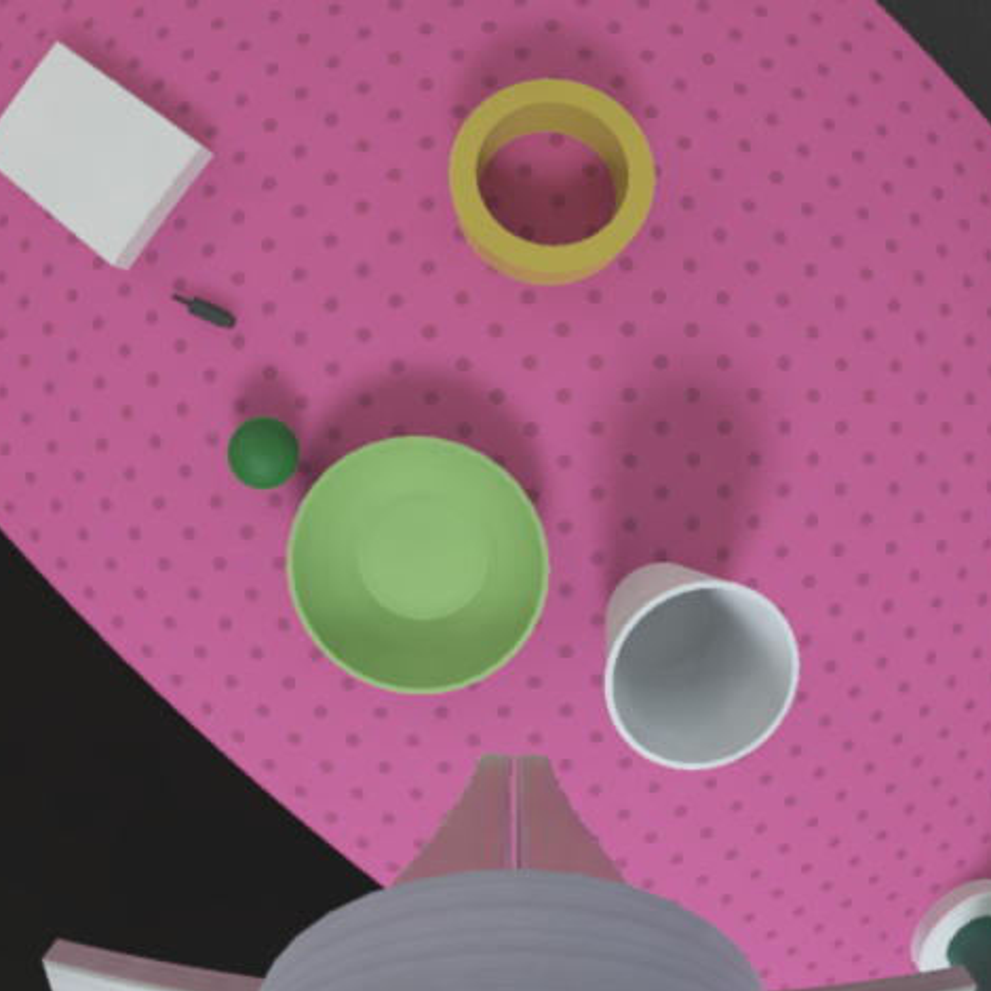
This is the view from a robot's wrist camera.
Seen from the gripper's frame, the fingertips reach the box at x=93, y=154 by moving 241 millimetres to the left, 219 millimetres up and 262 millimetres forward.
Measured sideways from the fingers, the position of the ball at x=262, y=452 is 129 millimetres to the left.
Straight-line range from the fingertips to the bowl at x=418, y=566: 284 millimetres.
